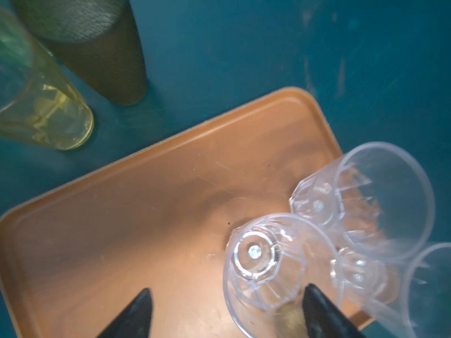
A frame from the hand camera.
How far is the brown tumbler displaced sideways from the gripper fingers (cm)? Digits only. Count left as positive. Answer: 9.5
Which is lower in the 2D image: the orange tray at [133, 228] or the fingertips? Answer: the fingertips
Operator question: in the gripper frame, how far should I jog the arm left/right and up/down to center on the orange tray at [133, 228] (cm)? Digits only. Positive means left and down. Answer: (10.0, 4.4)
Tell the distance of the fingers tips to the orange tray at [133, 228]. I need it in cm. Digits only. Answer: 15.2
